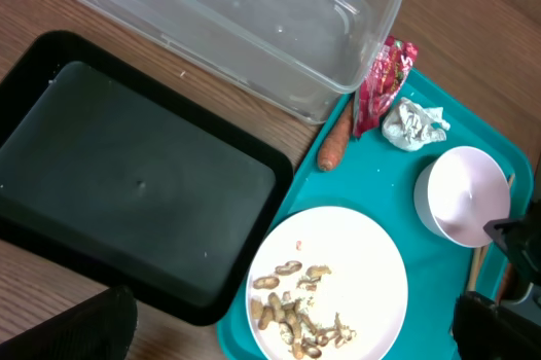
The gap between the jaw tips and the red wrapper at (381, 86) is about 362 millimeters.
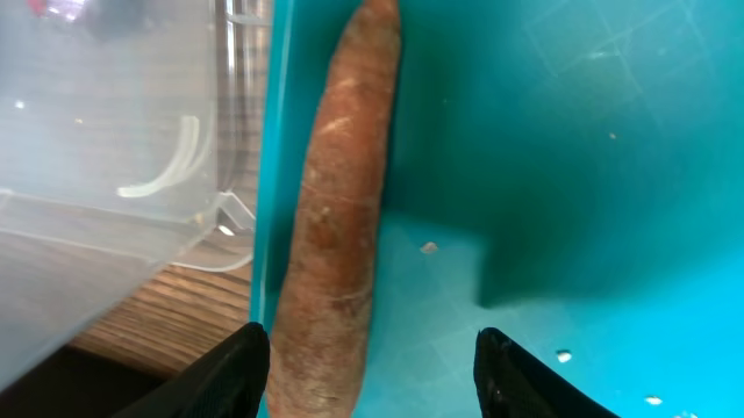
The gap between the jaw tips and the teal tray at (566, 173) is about 64 millimeters.
